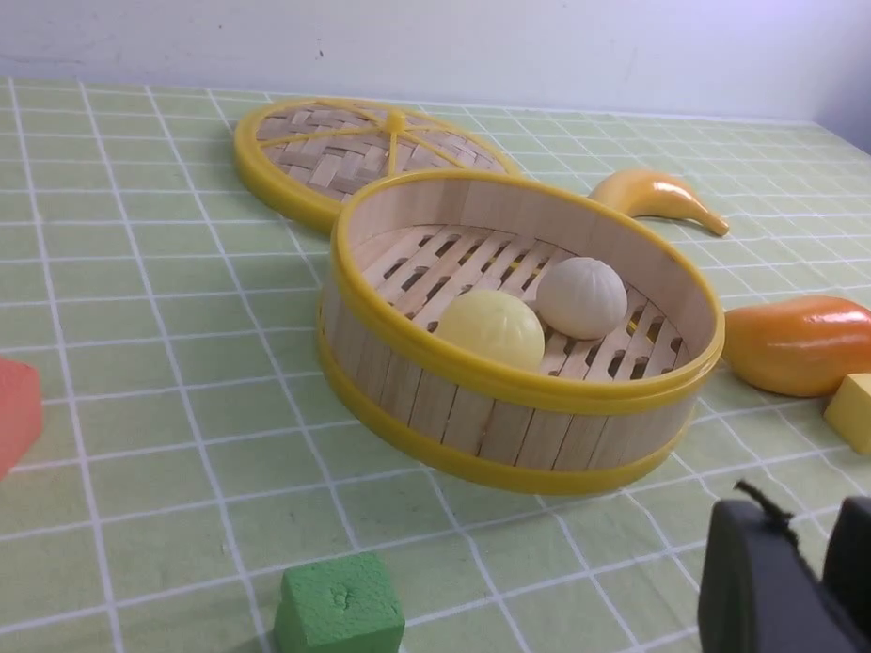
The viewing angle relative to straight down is 57°.
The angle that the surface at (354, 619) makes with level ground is 1°.
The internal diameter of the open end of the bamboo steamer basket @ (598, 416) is 0.21 meters.
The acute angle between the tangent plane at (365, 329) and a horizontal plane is 88°.
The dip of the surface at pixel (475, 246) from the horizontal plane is 2°.
